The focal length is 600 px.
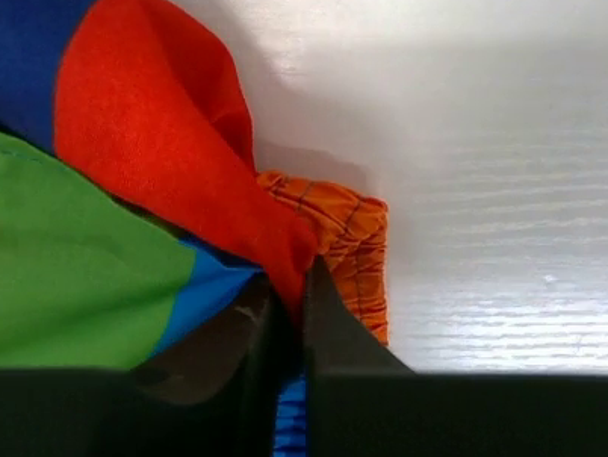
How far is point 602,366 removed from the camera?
16.2 cm

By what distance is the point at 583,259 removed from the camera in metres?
0.153

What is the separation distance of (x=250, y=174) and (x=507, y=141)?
0.064 m

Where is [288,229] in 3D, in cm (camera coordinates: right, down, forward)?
(-0.4, 0.0, 13.4)

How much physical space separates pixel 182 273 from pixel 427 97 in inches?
2.90

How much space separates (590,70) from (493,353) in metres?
0.078

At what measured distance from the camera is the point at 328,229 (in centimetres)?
14.0

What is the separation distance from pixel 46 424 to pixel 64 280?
0.128 metres

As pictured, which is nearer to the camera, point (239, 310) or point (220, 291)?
point (239, 310)

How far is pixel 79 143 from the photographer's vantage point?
133 millimetres

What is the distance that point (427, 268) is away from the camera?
157mm

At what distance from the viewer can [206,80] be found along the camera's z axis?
134 millimetres

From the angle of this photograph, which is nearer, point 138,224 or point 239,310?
point 239,310

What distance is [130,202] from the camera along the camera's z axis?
14.0 cm

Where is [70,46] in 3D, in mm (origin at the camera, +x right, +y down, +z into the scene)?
(-50, -39, 126)

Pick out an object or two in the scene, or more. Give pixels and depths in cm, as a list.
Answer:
- shorts (170, 135): 12.9 cm
- bare table (548, 135): 14.3 cm

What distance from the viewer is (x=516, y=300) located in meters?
0.158

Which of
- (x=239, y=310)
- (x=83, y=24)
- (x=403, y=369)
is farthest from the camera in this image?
(x=83, y=24)
